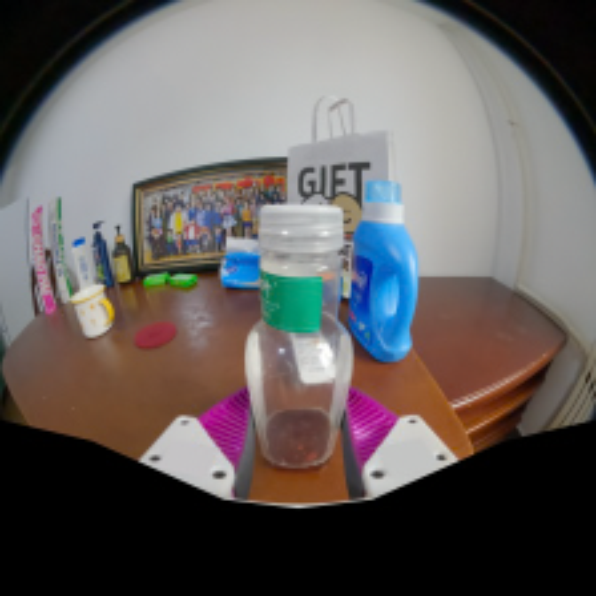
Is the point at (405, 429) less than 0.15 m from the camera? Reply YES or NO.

YES.

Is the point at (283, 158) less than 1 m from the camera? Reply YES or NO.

YES.

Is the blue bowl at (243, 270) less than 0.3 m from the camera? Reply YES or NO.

NO.

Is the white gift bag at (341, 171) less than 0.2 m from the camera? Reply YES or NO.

NO.

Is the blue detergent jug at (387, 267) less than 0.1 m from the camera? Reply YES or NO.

NO.

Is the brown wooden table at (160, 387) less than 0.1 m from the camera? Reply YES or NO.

NO.

